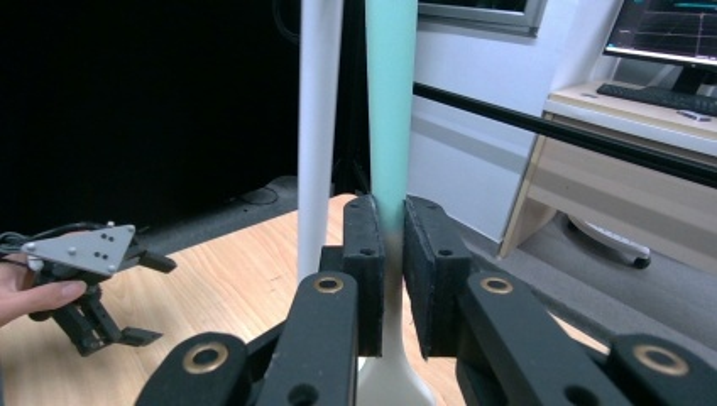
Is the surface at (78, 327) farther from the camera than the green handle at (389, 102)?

Yes

